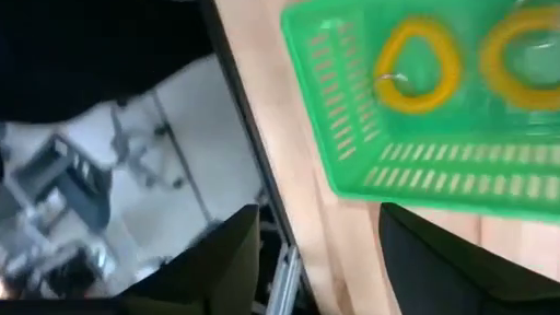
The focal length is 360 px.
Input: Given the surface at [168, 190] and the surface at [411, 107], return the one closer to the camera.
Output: the surface at [411, 107]
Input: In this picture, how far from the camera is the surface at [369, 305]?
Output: around 34.8 centimeters
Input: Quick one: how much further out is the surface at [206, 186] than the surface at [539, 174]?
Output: around 213.2 centimeters
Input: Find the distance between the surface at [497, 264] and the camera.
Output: around 6.6 centimeters
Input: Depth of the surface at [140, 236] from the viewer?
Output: around 350.8 centimeters
